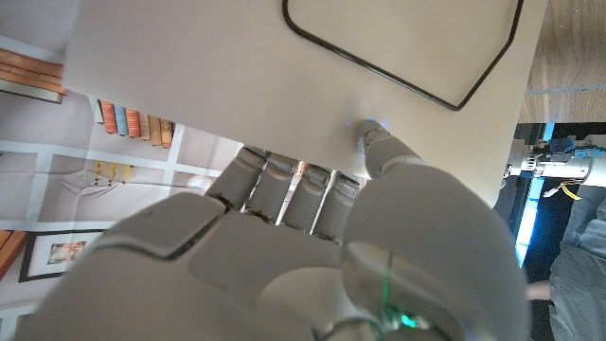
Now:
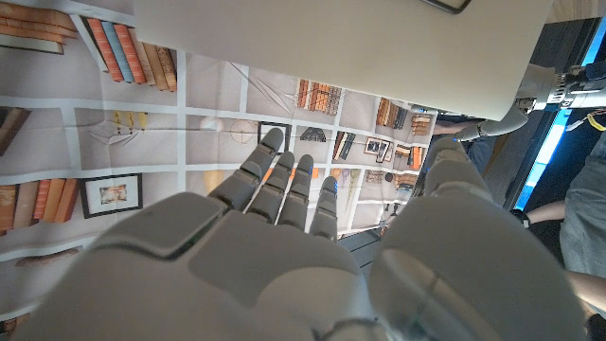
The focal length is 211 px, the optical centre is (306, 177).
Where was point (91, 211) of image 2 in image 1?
[30, 273]
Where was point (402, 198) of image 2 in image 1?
hidden
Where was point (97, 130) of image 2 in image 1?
[71, 179]
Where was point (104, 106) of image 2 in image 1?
[88, 156]
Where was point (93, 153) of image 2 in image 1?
[58, 204]
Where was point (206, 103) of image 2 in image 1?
[198, 162]
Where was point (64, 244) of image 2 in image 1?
out of view
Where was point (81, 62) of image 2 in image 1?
[77, 113]
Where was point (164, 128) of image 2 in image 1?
[147, 182]
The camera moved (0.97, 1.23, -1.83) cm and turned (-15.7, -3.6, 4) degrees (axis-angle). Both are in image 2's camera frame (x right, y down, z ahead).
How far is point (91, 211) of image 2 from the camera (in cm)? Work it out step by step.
In image 1: (30, 273)
Lens distortion: small, but non-square pixels can throw off triangulation
Depth ~ 49.7 cm
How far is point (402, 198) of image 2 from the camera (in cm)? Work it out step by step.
In image 1: hidden, so can't triangulate
Depth ~ 123.3 cm
